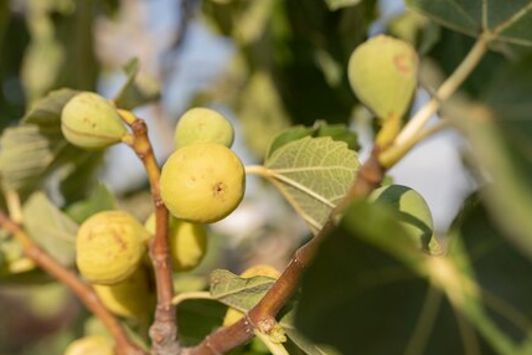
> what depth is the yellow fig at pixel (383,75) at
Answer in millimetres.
462
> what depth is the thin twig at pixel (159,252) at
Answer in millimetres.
537
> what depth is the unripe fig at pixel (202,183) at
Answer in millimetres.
484
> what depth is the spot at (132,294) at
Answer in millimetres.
604
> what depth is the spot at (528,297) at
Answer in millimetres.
392
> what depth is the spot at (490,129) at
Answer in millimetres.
357
